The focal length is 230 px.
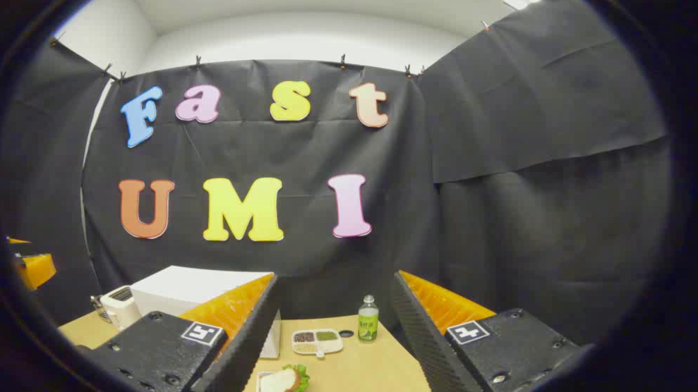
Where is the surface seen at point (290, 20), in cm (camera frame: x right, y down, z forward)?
(-39.5, -148.7, 112.7)

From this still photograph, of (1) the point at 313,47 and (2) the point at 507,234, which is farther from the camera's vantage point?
(1) the point at 313,47

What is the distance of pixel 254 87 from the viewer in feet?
2.982

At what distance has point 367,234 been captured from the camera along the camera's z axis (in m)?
0.958

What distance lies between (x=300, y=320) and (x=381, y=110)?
1146 millimetres

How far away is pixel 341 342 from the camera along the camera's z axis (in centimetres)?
58.1

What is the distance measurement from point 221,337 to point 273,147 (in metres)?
0.961

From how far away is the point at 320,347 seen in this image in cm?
54.3

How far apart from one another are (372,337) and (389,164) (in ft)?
2.623

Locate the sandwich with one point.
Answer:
[284,383]

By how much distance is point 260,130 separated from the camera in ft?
3.003

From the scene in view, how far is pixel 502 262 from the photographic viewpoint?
0.627 metres

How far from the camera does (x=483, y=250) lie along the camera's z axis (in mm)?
725

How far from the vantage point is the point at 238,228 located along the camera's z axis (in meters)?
0.851

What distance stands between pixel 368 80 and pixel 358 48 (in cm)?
49.3

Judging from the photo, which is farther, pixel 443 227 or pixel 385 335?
pixel 443 227

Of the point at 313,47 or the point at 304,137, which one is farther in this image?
the point at 313,47

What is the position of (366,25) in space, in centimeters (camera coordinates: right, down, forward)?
(19.4, -160.3, 135.2)
